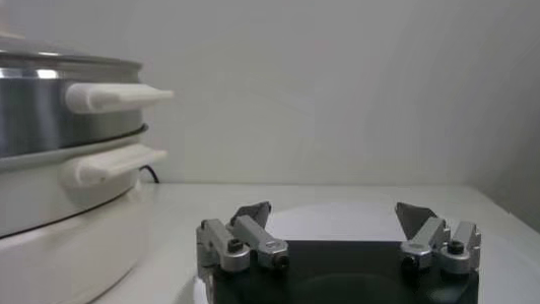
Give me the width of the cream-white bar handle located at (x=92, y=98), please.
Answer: 2.4 cm
